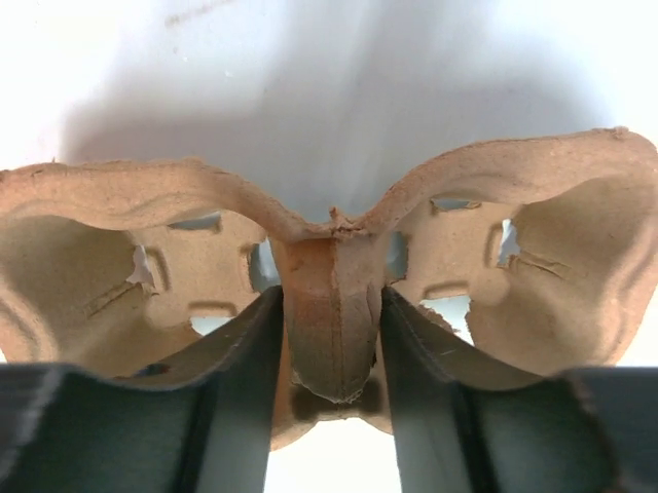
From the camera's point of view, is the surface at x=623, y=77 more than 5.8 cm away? yes
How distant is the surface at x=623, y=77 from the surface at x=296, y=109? 11.5 cm
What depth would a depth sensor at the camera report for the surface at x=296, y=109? 13.7 cm
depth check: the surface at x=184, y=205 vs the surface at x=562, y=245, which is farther the surface at x=562, y=245
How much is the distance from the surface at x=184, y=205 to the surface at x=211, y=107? 4.8 cm
